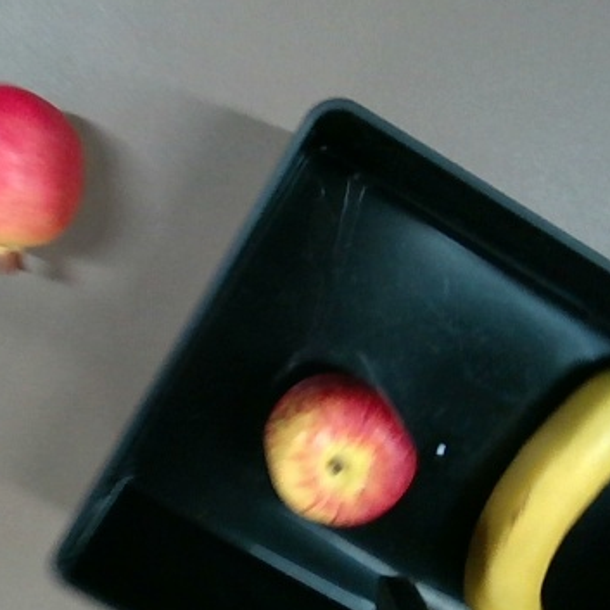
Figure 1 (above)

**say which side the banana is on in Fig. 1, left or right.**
right

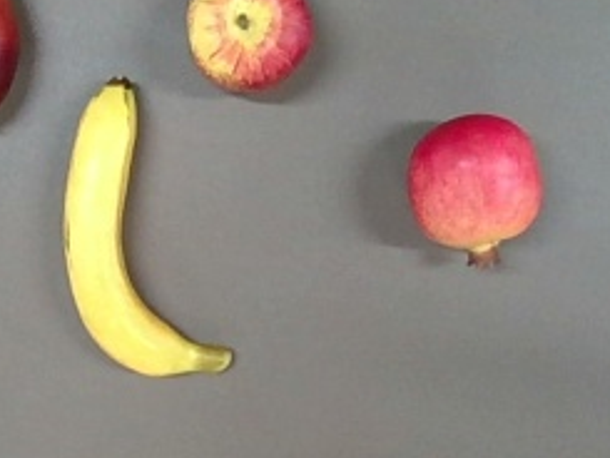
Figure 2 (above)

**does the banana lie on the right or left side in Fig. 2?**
left

